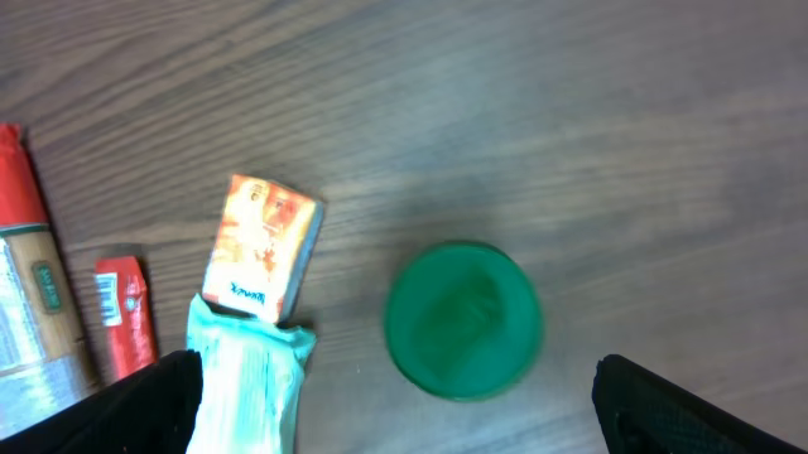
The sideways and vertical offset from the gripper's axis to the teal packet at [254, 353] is 8.4 centimeters to the left and 9.3 centimeters down.
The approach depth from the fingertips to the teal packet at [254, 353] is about 11.0 centimeters.
